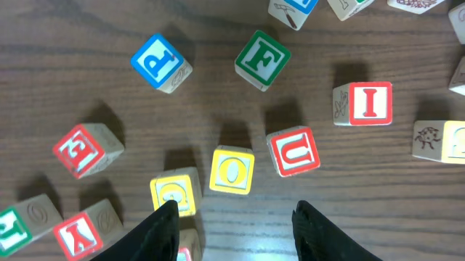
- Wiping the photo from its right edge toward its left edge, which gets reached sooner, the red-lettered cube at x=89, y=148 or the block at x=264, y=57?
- The block.
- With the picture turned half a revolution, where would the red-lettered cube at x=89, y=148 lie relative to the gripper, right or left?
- Right.
